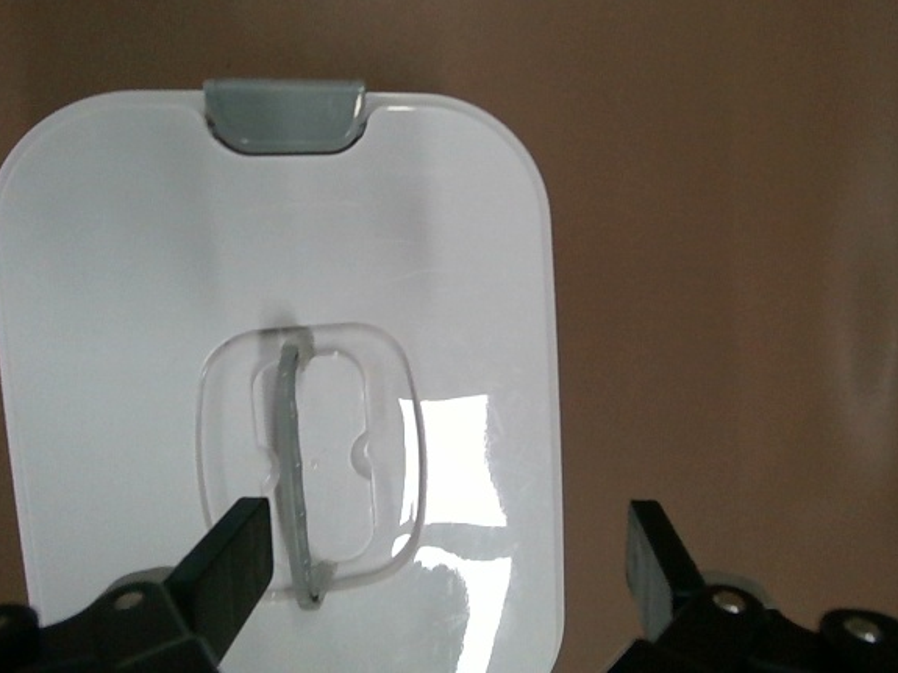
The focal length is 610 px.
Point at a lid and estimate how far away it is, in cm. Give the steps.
Position in the image: (294, 283)
Endpoints: (2, 381), (558, 381)
Apparent size = 558 - 2 = 556 px
Physical size ≈ 23.8 cm
Distance from the camera = focal length × physical size / apparent size = 610 × 23.8 / 556 = 26.1 cm
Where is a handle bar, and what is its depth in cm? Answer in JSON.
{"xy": [291, 487], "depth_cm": 27.1}
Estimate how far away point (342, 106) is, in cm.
25.9
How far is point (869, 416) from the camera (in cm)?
53.9
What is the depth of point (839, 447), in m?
0.54
